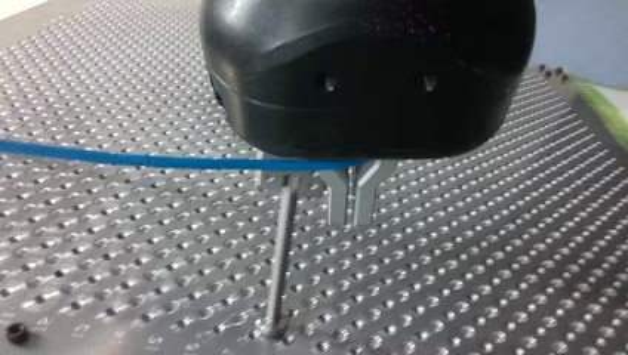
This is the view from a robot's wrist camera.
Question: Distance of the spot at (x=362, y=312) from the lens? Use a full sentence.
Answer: The spot at (x=362, y=312) appears at a camera distance of 28.5 centimetres.

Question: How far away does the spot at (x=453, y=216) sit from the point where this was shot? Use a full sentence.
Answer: The depth of the spot at (x=453, y=216) is 39.0 centimetres.

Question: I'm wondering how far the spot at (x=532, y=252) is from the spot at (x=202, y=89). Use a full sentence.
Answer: The Euclidean distance from the spot at (x=202, y=89) to the spot at (x=532, y=252) measures 37.3 centimetres.

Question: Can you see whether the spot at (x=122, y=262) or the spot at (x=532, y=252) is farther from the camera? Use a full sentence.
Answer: Of the spot at (x=122, y=262) and the spot at (x=532, y=252), the one with the larger depth is the spot at (x=532, y=252).

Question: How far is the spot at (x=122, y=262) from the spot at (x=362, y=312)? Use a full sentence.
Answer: The Euclidean distance from the spot at (x=122, y=262) to the spot at (x=362, y=312) measures 15.5 centimetres.

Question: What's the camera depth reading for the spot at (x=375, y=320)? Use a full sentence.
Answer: The distance from the camera to the spot at (x=375, y=320) is 28.2 centimetres.

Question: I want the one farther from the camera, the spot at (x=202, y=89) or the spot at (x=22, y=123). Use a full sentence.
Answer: Seen from the camera, of the spot at (x=202, y=89) and the spot at (x=22, y=123) the further one is the spot at (x=202, y=89).

